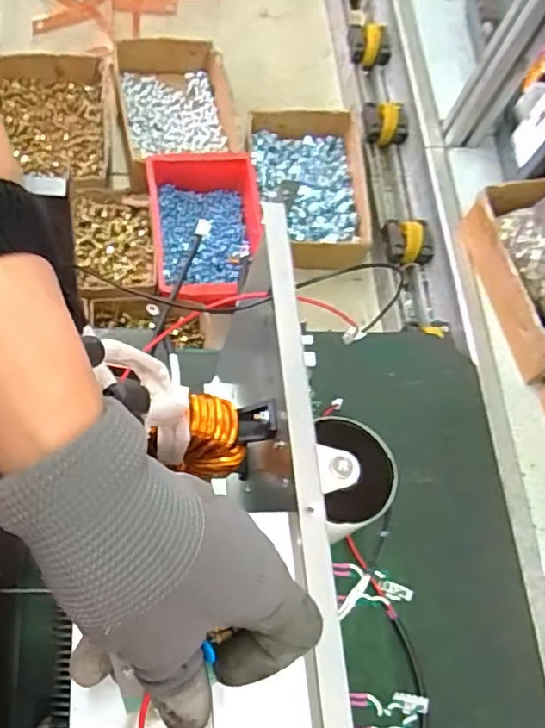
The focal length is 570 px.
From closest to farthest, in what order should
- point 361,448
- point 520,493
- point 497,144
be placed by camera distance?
point 361,448, point 520,493, point 497,144

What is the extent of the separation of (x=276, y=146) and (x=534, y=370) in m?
0.45

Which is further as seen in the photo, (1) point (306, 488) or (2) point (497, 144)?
(2) point (497, 144)

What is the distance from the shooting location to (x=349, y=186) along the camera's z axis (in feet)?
2.88

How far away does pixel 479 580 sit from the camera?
554 mm

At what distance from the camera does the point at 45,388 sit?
0.15 metres

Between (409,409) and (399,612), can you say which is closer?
(399,612)

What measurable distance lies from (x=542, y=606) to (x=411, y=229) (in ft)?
1.54

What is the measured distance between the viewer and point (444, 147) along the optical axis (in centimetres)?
86.5

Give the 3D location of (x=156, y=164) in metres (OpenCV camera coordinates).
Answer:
(-0.161, -0.235, 0.801)

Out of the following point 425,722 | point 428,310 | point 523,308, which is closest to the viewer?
point 425,722

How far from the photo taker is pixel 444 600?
0.54 metres

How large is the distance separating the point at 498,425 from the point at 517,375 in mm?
69

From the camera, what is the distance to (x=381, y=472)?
1.310 ft

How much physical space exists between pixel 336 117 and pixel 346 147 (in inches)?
1.72

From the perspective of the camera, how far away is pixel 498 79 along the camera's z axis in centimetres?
81.0

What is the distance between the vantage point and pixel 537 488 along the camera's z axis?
638 millimetres

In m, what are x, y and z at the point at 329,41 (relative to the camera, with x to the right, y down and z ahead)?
(0.060, -0.446, 1.036)

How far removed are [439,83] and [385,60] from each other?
0.10 metres

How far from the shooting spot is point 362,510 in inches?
15.06

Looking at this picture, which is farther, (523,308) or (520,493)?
(523,308)

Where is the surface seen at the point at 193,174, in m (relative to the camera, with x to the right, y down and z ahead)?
(-0.116, -0.225, 0.816)

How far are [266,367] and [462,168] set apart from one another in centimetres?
42.0
